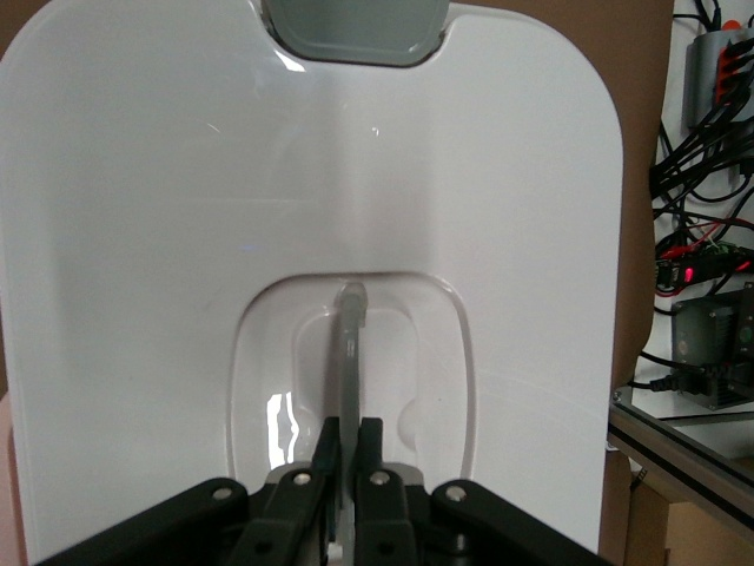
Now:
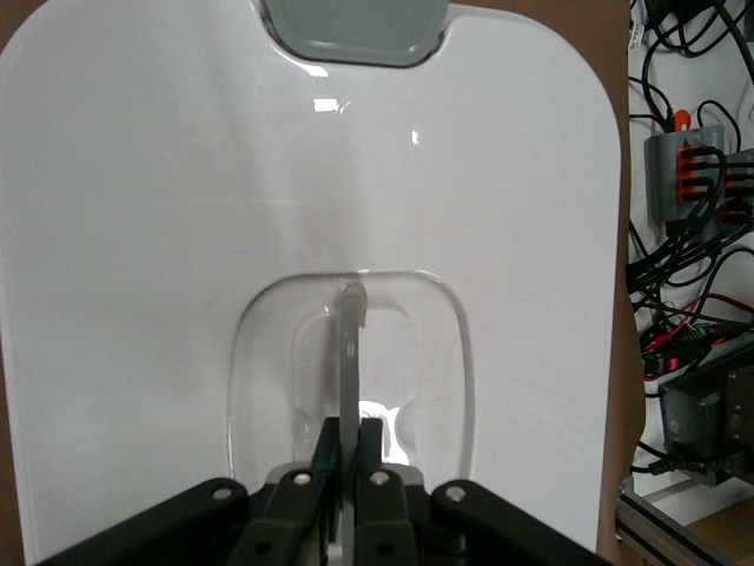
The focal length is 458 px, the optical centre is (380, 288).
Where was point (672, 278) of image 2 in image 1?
[698, 189]
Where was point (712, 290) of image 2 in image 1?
[740, 216]
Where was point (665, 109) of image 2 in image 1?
[712, 9]
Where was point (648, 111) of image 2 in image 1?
[695, 11]
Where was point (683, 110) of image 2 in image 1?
[733, 20]
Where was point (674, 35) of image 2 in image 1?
out of view
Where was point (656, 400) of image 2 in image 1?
[668, 318]
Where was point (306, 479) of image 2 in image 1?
on the gripper
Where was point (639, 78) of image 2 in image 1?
out of view
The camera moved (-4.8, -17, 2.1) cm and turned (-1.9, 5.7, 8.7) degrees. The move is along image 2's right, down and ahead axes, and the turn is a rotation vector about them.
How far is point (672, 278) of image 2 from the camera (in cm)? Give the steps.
In image 1: (698, 189)
Lens distortion: small
Without the rotation = (698, 189) rotated by (1.9, -5.7, -8.7) degrees = (619, 138)
Disparity in y = 138 - 278 = -140 px
Pixels from centre = 138 - 288 = -150 px
Depth = (focal length · move down - pixels from centre · move ahead) / disparity = (458 · (-17) - (-150) · 2.1) / (-140) = (-7786 - (-315)) / (-140) = -7471 / (-140) = 53.4 cm
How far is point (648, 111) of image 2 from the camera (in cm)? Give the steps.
In image 1: (695, 11)
Lens distortion: small
Without the rotation = (695, 11) rotated by (1.9, -5.7, -8.7) degrees = (594, -34)
Disparity in y = -34 - 111 = -145 px
Pixels from centre = -34 - 288 = -322 px
Depth = (focal length · move down - pixels from centre · move ahead) / disparity = (458 · (-17) - (-322) · 2.1) / (-145) = (-7786 - (-676.2)) / (-145) = -7109.8 / (-145) = 49.0 cm
